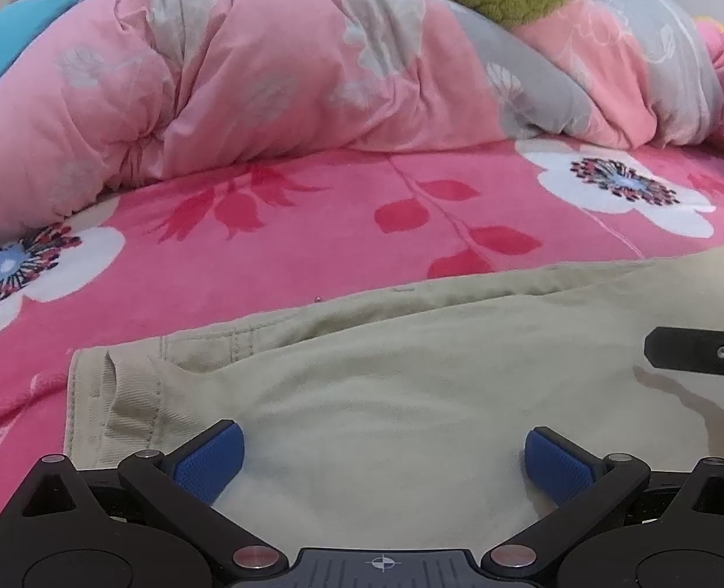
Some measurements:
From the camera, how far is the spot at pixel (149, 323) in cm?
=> 22.2
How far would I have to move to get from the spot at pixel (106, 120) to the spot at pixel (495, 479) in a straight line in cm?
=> 36.6
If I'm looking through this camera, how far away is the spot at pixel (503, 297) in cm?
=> 19.8
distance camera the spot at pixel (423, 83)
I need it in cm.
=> 39.7
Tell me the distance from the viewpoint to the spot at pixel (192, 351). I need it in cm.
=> 16.3
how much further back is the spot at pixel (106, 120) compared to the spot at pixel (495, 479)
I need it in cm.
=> 17.3
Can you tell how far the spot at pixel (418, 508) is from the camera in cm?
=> 11.3
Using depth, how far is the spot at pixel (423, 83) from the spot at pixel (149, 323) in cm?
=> 33.6
